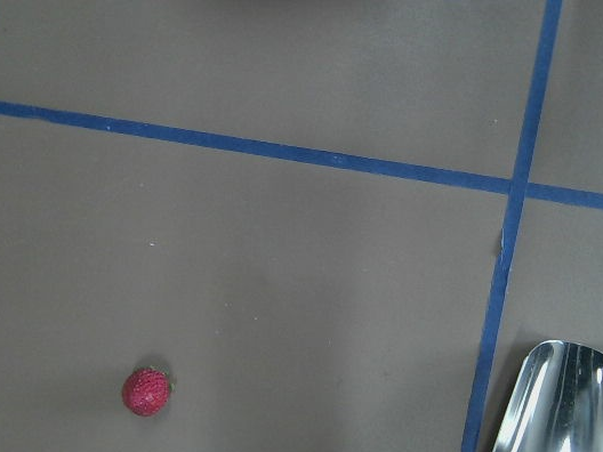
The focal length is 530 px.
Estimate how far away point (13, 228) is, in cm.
38.7
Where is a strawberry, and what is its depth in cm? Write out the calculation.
Position in the image: (146, 388)
Edges: (135, 413), (156, 370)
Size in pixels = sqrt((156 - 135)^2 + (413 - 370)^2) = 48 px
Physical size: about 3.1 cm
Distance = focal length * physical size / size in pixels = 530 * 3.1 / 48 = 34.2 cm
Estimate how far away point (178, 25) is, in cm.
37.1
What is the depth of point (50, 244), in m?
0.38
